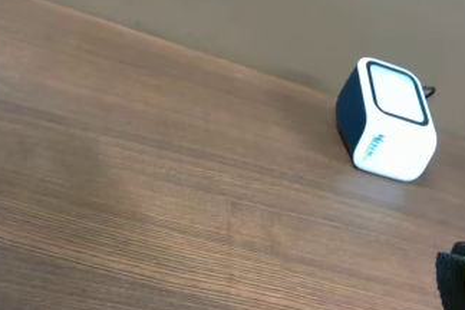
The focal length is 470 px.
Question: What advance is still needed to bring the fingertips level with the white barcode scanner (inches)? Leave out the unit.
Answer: 14.1

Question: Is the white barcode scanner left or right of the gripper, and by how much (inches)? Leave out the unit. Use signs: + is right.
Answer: 7.3

